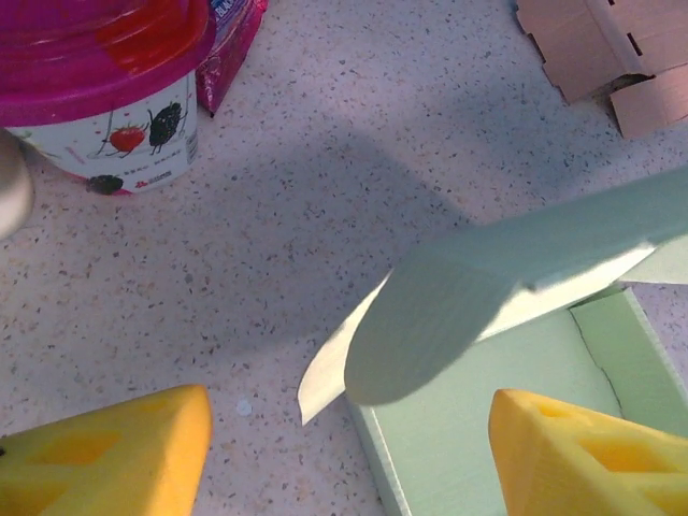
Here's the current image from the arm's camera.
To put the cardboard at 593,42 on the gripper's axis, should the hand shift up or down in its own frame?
up
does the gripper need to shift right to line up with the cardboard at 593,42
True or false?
True
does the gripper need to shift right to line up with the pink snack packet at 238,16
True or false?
False
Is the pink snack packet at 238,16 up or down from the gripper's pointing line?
up
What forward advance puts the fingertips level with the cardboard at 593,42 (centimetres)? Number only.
26.0
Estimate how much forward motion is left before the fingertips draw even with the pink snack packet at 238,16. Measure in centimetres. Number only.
21.1
